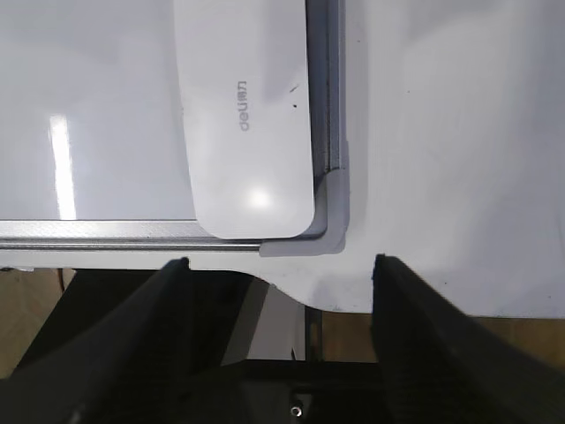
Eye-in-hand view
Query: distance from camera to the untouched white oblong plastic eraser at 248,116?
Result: 204 mm
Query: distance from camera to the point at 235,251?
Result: 256 mm
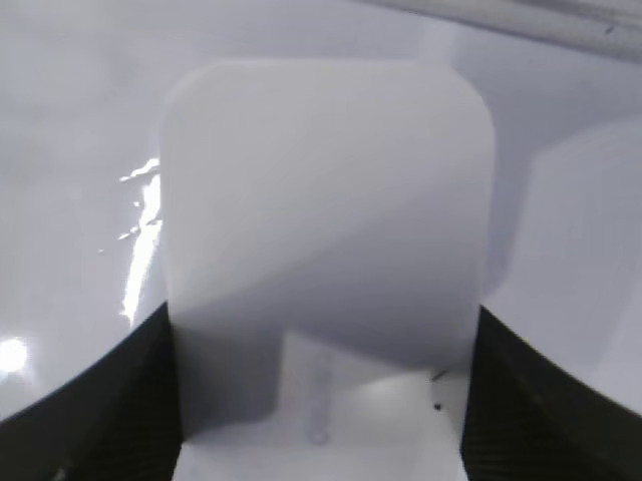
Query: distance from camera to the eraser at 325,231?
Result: 92 mm
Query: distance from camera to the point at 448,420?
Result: 105 mm
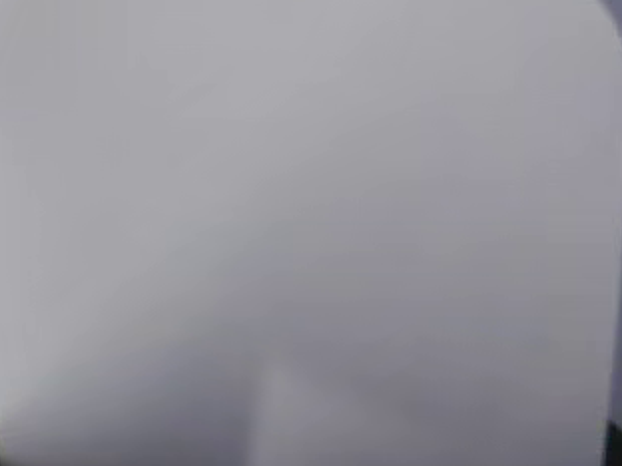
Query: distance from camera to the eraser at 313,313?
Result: 96 mm
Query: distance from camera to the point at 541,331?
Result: 94 mm
